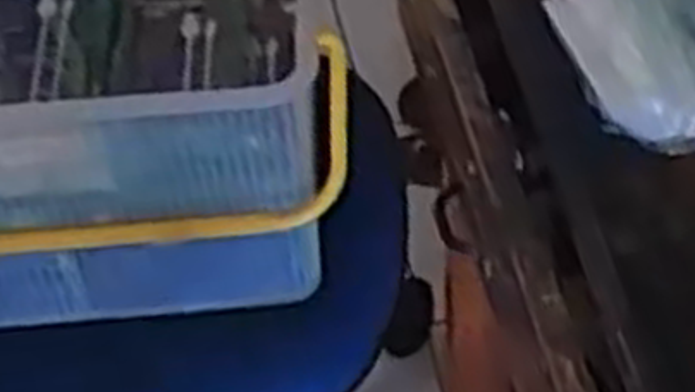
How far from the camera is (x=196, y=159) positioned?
0.847m

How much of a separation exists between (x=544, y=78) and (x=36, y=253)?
1.144ft

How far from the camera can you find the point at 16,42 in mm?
896

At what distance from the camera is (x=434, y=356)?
139.2 centimetres

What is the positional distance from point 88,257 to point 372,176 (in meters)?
0.207

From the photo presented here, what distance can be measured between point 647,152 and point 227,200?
29.3cm

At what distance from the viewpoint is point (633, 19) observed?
0.672m

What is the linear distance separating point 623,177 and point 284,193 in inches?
9.90

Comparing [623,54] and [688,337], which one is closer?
[688,337]

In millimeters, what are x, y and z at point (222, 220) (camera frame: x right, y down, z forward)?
(-77, 15, 872)

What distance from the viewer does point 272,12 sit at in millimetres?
974

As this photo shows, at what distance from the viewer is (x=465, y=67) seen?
75.7 centimetres

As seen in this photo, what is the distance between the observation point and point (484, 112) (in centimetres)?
73.6

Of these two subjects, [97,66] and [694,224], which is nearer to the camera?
[694,224]

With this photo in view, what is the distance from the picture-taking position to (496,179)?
2.381 feet

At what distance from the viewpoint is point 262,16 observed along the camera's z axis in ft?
3.187

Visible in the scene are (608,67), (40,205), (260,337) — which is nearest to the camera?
(608,67)

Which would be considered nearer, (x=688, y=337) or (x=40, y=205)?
(x=688, y=337)

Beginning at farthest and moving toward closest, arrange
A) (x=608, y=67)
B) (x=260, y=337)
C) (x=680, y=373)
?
(x=260, y=337) > (x=608, y=67) > (x=680, y=373)

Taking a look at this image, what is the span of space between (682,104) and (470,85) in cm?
12.9

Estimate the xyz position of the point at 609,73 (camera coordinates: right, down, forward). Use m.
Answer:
(0.129, -0.060, 0.661)

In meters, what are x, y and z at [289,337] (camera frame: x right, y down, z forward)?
(-0.039, 0.097, 0.955)

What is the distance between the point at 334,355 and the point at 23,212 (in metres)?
0.229
